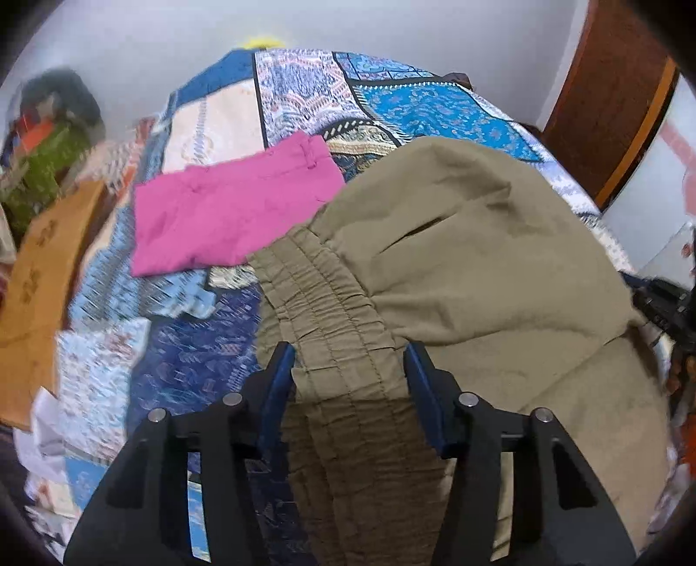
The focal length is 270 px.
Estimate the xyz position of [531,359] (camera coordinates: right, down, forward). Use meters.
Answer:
(0.089, 0.039, 0.105)

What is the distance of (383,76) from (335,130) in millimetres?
251

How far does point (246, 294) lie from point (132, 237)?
0.673 ft

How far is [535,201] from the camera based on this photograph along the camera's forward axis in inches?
5.87

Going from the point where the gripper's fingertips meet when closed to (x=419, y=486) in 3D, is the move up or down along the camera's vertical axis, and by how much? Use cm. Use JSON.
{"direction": "down", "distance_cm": 5.2}

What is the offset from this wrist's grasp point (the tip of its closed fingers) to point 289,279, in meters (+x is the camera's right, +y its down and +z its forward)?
(-0.035, -0.035, 0.024)

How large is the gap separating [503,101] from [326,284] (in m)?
2.10

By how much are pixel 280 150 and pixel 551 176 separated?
390mm

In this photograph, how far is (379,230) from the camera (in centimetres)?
16.6

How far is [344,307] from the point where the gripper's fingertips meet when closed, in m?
0.02

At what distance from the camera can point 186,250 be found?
0.24 meters

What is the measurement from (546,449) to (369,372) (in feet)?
0.26

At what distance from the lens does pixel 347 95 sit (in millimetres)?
385

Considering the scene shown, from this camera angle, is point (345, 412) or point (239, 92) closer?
point (345, 412)

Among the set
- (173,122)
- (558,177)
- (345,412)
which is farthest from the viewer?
(173,122)

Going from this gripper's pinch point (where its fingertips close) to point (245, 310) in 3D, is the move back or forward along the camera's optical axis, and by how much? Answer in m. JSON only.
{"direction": "forward", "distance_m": 0.072}

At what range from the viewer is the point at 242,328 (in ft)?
0.61

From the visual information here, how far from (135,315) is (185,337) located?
0.220 ft

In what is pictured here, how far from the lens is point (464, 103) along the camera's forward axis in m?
0.37

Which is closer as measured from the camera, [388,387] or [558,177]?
[388,387]

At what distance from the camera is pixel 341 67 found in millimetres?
414

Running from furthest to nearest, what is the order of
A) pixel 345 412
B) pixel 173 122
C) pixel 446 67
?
pixel 446 67 → pixel 173 122 → pixel 345 412

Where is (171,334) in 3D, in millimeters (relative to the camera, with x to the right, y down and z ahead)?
(-148, 45, 183)

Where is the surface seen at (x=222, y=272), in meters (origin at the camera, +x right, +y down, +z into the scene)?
(-0.126, -0.008, 0.243)

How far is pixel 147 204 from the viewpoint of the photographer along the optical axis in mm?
270

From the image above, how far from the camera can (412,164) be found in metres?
0.18
